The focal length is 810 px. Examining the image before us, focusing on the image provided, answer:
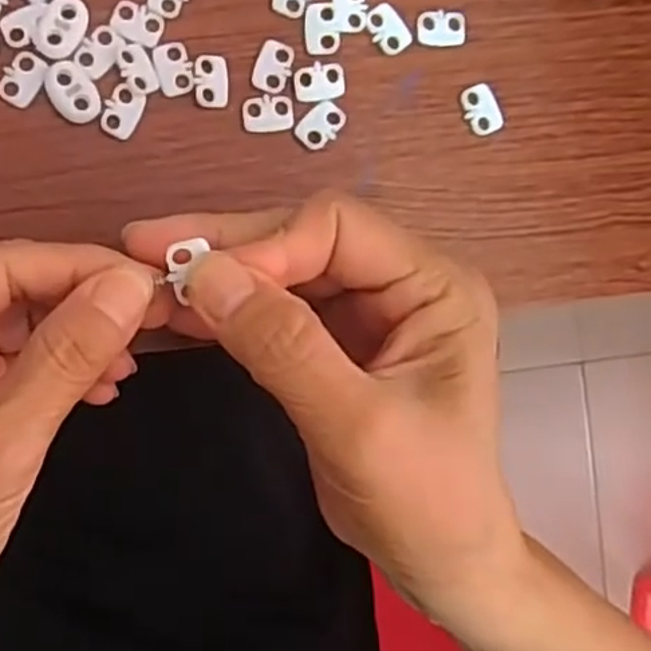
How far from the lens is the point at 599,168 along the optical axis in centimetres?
34.3

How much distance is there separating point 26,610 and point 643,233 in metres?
0.286

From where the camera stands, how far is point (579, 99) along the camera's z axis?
339 millimetres

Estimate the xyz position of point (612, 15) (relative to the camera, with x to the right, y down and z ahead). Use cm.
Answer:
(11.0, -12.3, 34.1)

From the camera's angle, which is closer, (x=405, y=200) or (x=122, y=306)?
(x=122, y=306)

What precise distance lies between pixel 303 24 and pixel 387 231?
11.0 centimetres

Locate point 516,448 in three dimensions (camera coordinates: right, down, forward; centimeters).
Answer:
(20.4, 13.4, 98.9)

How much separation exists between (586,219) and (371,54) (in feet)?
0.349

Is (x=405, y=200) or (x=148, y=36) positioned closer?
(x=148, y=36)

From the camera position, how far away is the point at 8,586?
1.037 ft

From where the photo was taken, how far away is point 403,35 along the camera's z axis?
30.9 centimetres

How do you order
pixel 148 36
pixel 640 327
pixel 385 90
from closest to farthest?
pixel 148 36
pixel 385 90
pixel 640 327

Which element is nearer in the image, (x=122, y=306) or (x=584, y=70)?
(x=122, y=306)

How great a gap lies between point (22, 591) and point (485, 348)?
0.212 m

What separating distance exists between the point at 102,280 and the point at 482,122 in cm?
17.4

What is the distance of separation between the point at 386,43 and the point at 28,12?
13.2 cm

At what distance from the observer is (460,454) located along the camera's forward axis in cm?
22.4

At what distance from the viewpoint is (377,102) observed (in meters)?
0.307

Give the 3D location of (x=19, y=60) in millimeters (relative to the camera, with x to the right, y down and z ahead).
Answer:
(-106, -92, 261)

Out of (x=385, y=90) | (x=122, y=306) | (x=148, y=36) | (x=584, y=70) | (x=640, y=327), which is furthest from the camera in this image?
(x=640, y=327)

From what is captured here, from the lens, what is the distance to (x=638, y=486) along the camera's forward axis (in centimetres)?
98.8

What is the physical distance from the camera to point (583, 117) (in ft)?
1.115

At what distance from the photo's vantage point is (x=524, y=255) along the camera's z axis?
338 mm
